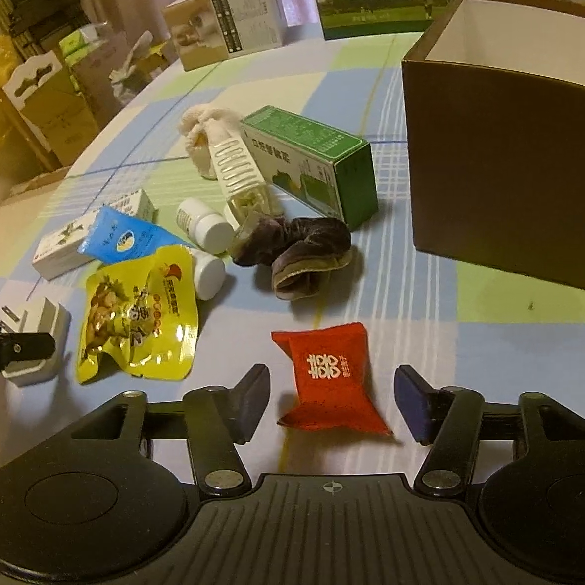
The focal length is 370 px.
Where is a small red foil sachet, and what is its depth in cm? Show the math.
Location: (333, 376)
Endpoints: (326, 327), (335, 429)
Size in the image = sqrt((335 - 326)**2 + (429 - 327)**2) = 102 px
Actual size ~ 4.1 cm
Distance from the camera = focal length * actual size / size in the image = 370 * 4.1 / 102 = 14.9 cm
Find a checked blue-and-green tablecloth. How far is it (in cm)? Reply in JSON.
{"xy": [506, 337], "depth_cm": 17.6}
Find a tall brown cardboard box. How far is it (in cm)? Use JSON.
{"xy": [556, 180], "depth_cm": 13.9}
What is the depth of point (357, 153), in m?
0.21
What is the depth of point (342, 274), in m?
0.22
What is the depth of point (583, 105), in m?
0.11
